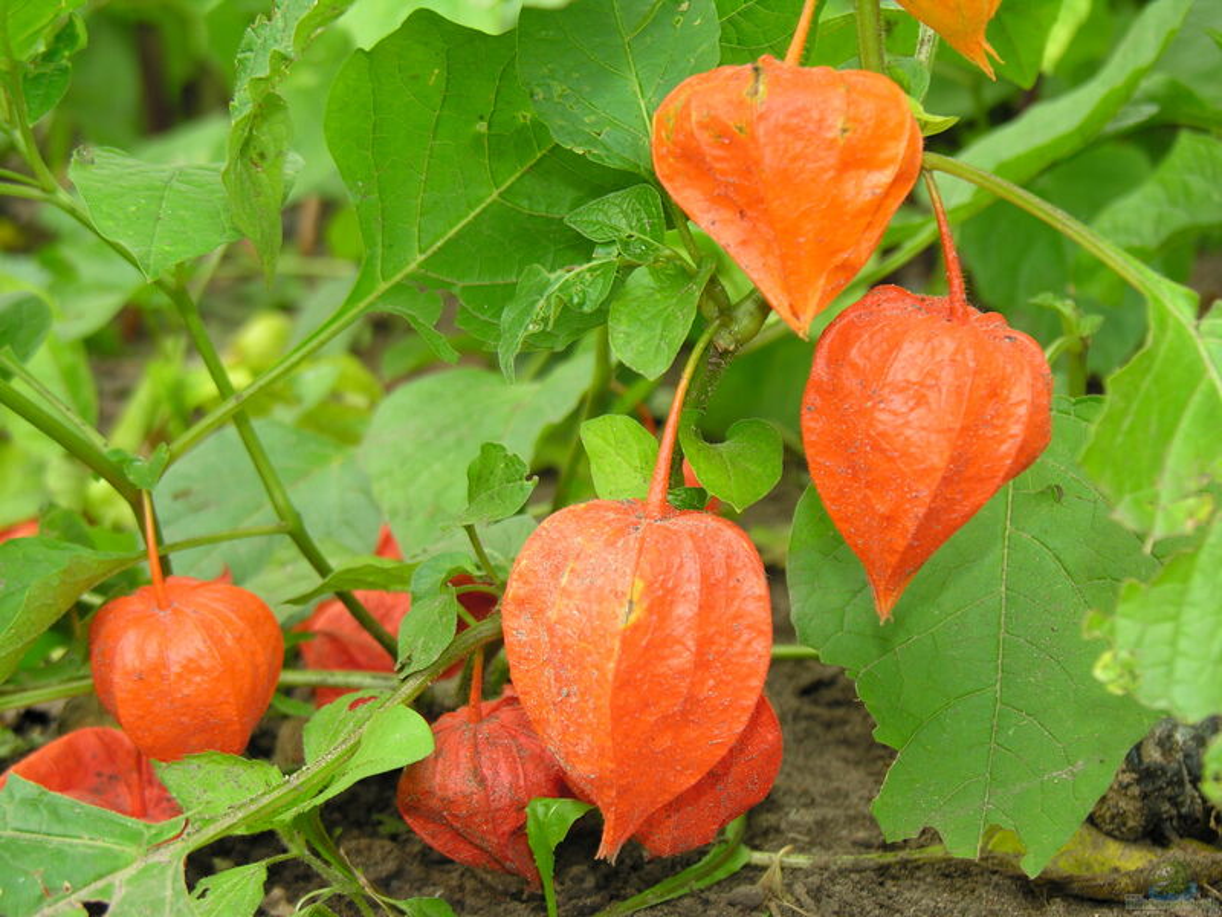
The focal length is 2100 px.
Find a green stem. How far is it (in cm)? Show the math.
Location: (268, 468)
Opposite edges: (164, 281), (393, 657)
Size in the image = sqrt((393 - 164)**2 + (657 - 281)**2) = 440 px
Actual size ~ 9.6 cm
Distance = focal length * actual size / size in the image = 2100 * 9.6 / 440 = 45.8 cm
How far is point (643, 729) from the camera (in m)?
0.35
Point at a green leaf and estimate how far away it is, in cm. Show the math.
Location: (986, 659)
Opposite edges: (976, 852), (1063, 402)
Size in the image = sqrt((1063 - 976)**2 + (852 - 402)**2) = 458 px
Actual size ~ 8.7 cm
Distance = focal length * actual size / size in the image = 2100 * 8.7 / 458 = 39.9 cm
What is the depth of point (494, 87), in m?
0.42
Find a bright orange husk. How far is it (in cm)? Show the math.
Location: (639, 645)
Opposite edges: (611, 856), (685, 375)
Size in the image = sqrt((685 - 611)**2 + (856 - 375)**2) = 487 px
Actual size ~ 8.1 cm
Distance = focal length * actual size / size in the image = 2100 * 8.1 / 487 = 34.9 cm
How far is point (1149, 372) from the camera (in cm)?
34.9
